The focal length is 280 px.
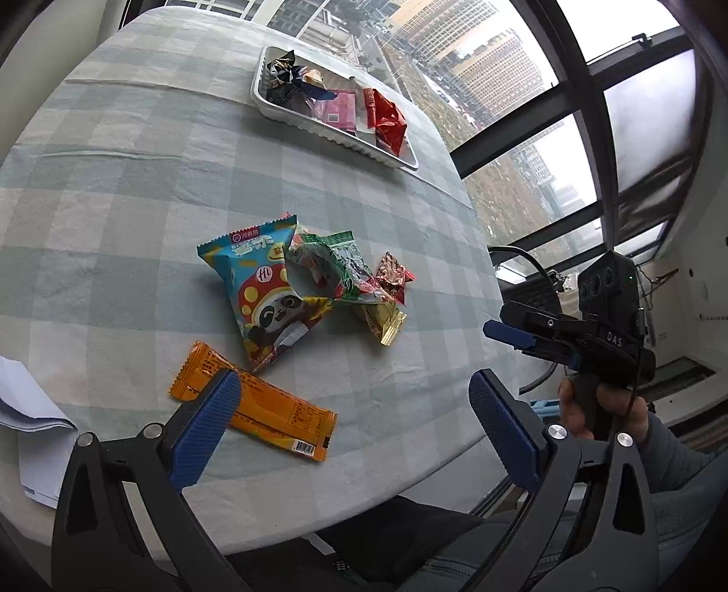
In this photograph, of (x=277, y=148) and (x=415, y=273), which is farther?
(x=415, y=273)

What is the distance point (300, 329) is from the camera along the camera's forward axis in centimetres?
21.0

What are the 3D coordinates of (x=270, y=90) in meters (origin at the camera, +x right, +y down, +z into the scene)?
(-0.107, -0.253, 0.273)

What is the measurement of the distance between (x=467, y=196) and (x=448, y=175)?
72 millimetres

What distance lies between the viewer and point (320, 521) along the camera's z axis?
0.178 meters

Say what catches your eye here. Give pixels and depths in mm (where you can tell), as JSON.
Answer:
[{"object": "small red packet", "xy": [394, 273], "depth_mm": 310}, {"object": "orange bar", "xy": [259, 407], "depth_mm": 181}, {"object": "blue panda packet", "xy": [266, 291], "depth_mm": 182}, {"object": "checked tablecloth", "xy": [113, 205]}, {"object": "white tray", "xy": [314, 125], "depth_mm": 294}, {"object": "gold packet", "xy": [382, 318], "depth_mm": 265}]

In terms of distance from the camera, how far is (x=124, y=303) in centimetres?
14.8

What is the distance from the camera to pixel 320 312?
8.54 inches

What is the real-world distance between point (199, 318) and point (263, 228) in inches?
3.28

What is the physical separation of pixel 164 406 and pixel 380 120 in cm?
45.4

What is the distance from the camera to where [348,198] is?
1.074ft

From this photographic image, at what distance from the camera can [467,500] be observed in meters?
1.303

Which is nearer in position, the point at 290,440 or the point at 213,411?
the point at 213,411

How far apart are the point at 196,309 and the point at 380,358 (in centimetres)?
17.8

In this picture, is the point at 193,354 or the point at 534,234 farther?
the point at 534,234

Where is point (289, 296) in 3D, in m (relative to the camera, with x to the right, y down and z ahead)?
(-0.045, 0.002, 0.186)

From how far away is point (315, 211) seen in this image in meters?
0.288

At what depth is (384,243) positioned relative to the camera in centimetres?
34.1
